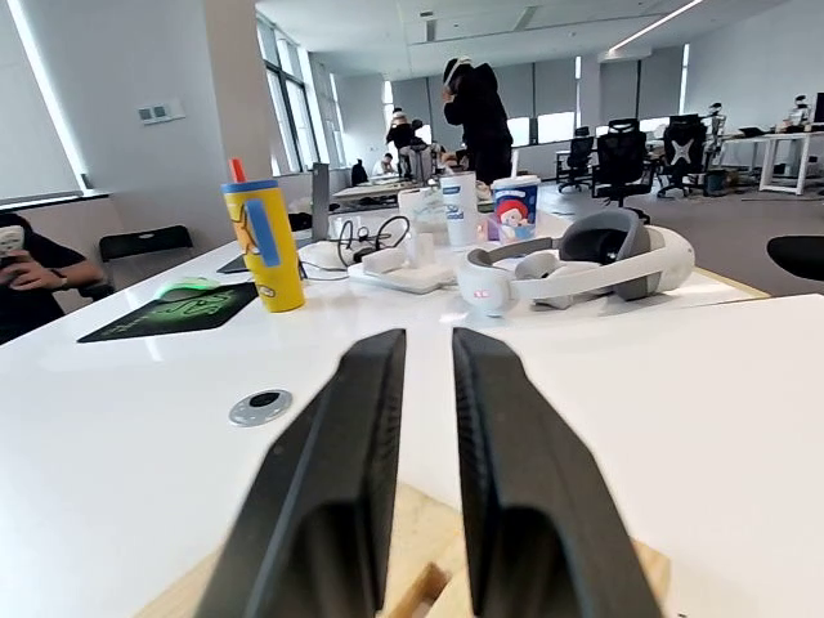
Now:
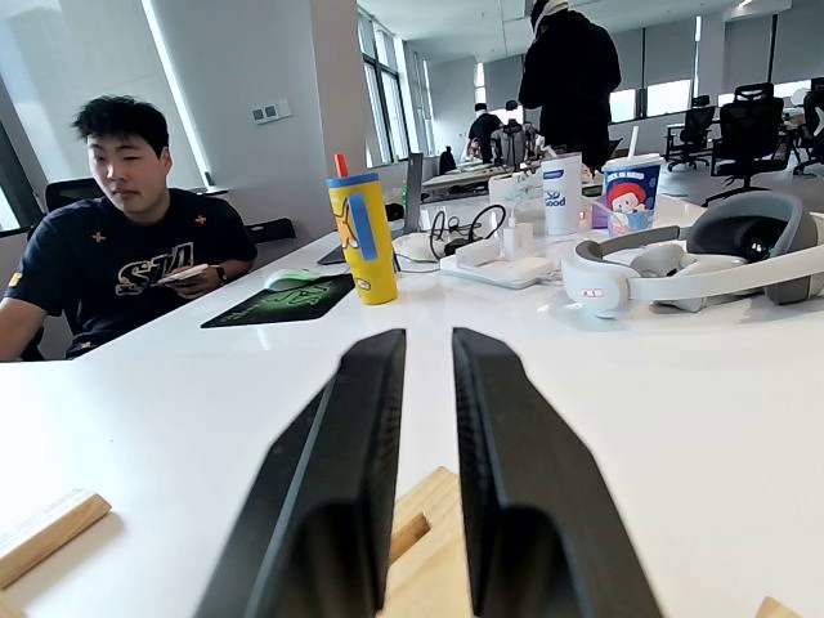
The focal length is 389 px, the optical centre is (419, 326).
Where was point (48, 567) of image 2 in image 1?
out of view
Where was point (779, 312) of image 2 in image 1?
[627, 306]
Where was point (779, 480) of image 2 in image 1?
[618, 436]
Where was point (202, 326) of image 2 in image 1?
[80, 340]
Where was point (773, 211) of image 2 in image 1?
[618, 224]
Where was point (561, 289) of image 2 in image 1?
[458, 292]
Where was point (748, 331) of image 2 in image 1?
[603, 323]
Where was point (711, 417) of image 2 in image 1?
[570, 392]
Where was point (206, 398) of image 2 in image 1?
[84, 416]
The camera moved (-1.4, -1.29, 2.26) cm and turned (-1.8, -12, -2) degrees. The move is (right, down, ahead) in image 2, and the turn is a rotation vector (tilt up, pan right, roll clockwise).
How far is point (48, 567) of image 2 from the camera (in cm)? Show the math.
In image 1: out of view, so can't triangulate
Depth ≈ 25.3 cm
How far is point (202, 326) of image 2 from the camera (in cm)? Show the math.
In image 1: (80, 340)
Lens distortion: small
Corrected for the turn = (80, 340) rotated by (1.8, 12, 2) degrees = (203, 318)
Parallax in y = 318 − 326 = -8 px, too small to triangulate
Depth ≈ 71.2 cm
